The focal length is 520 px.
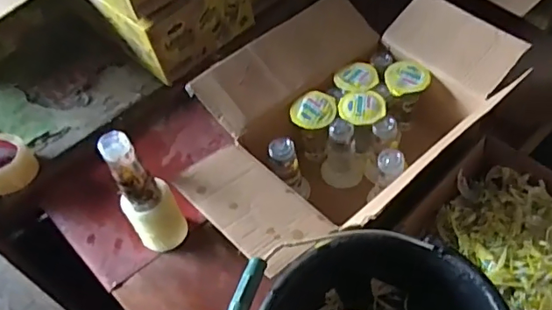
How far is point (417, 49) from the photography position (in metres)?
0.89

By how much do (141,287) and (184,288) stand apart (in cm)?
6.9

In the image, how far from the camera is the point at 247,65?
0.89 metres

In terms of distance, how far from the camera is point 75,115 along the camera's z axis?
1.05 meters

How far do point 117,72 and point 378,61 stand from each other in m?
0.55

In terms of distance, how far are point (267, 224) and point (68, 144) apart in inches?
20.02

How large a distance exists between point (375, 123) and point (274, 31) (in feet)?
0.81

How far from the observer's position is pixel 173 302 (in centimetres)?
80.5

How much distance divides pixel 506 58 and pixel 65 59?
3.280ft

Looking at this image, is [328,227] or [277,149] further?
[277,149]

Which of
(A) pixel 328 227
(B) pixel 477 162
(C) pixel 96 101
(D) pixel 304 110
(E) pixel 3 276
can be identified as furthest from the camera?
(E) pixel 3 276

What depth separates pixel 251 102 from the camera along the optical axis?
0.86 metres

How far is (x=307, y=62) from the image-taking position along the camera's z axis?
90.6cm

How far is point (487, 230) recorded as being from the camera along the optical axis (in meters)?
0.67

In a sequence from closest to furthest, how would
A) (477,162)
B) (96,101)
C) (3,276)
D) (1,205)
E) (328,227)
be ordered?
1. (328,227)
2. (477,162)
3. (1,205)
4. (96,101)
5. (3,276)

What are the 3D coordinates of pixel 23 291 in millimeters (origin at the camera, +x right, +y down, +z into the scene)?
(-764, 421, 1643)

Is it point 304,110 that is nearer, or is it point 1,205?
point 304,110

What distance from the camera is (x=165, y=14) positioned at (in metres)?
0.98

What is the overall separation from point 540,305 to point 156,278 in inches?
22.34

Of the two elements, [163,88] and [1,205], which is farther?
[163,88]

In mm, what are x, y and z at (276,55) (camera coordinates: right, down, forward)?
(5, -168, 905)

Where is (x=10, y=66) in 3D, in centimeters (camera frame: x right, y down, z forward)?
(-57.0, -18.8, 121.9)

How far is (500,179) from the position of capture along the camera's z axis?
2.433 ft
